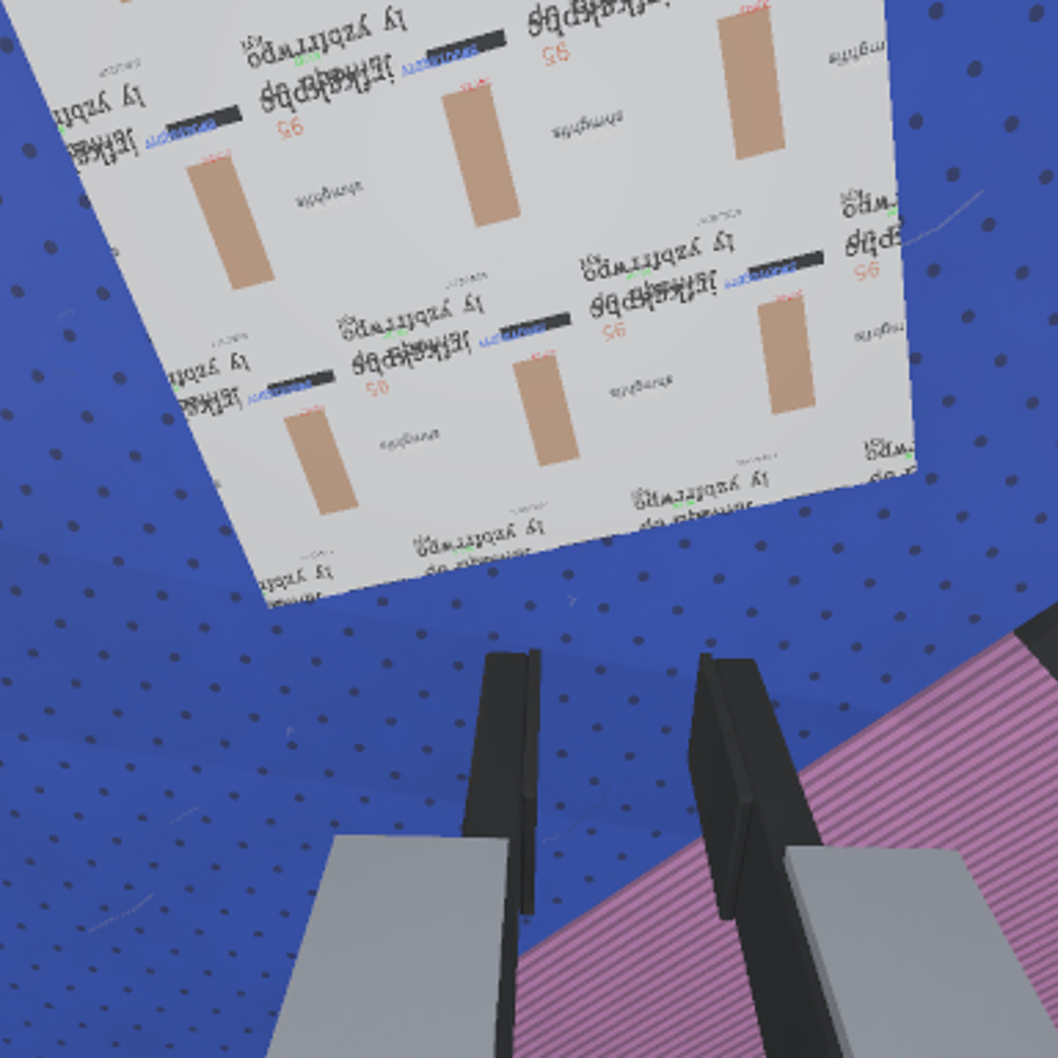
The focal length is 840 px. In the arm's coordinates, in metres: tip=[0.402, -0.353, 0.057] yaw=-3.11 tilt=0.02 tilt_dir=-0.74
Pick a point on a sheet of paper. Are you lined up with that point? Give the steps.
Sheet of paper: pixel (497, 260)
Where the gripper would land: (591, 395)
Gap right in the image ≈ -0.028 m
Gap up in the image ≈ 0.038 m
Image right, in the arm's axes = (cos(yaw), sin(yaw)) = (cos(-3.11), sin(-3.11)) = (-1.000, -0.032)
Image up, in the arm's axes = (-sin(yaw), cos(yaw)) = (0.032, -1.000)
Move = gap right × image right + gap up × image up = -0.028 × (-1.000, -0.032) + 0.038 × (0.032, -1.000) = (0.029, -0.037) m
Target = tip + move = (0.402, -0.353) + (0.029, -0.037) = (0.431, -0.390) m
Length of the move = √(0.029² + (-0.037)²) = 0.047 m
Lined up (within 0.02 m)? 0.047 ≥ 0.02, so no
